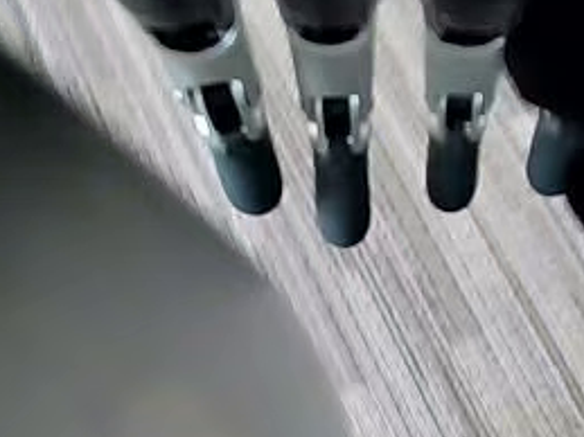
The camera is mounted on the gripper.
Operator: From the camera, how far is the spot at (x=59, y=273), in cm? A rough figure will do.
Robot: Around 14 cm.
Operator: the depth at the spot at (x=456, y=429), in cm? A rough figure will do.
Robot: Around 51 cm.
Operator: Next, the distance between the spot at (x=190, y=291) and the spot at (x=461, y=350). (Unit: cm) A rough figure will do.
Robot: Around 41 cm.
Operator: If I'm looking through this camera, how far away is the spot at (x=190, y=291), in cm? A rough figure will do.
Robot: Around 17 cm.
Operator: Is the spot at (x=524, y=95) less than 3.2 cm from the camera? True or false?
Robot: False.
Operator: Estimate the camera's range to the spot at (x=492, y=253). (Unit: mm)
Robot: Around 586 mm.
